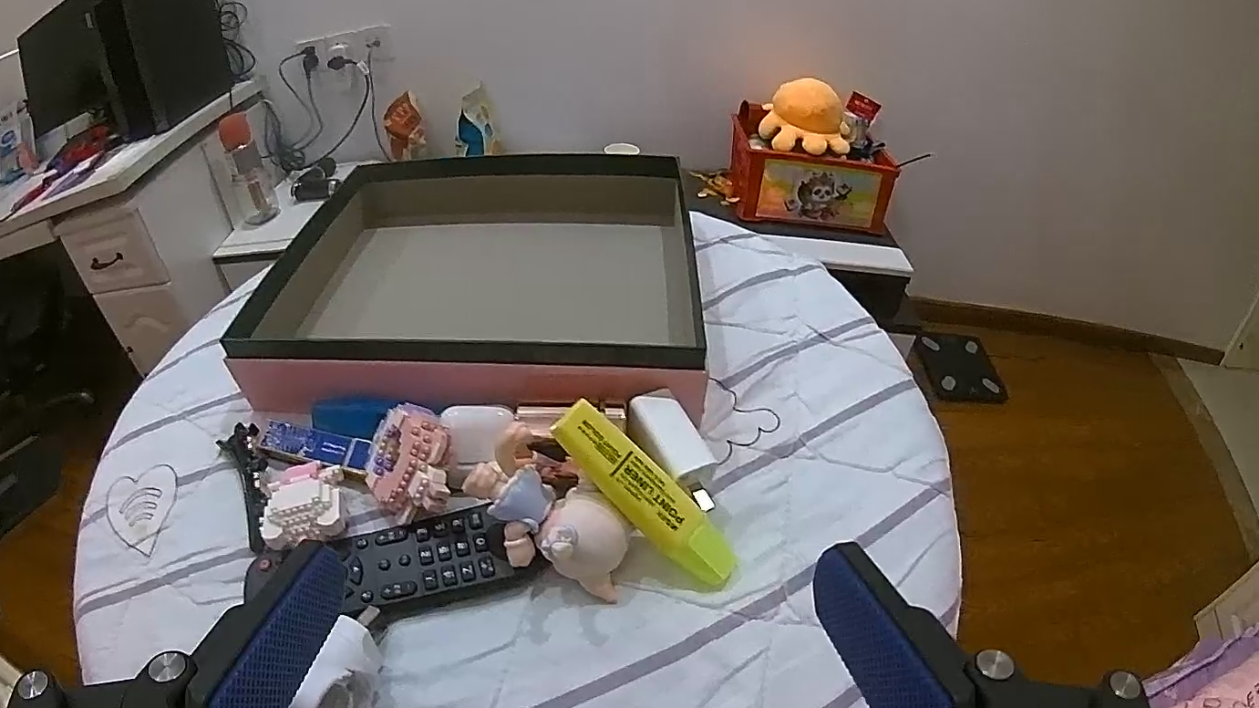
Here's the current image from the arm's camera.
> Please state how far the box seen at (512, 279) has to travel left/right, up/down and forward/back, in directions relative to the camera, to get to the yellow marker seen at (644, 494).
Right by 7.5 centimetres / down by 12.4 centimetres / back by 17.0 centimetres.
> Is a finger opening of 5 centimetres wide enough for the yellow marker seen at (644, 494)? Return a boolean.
True
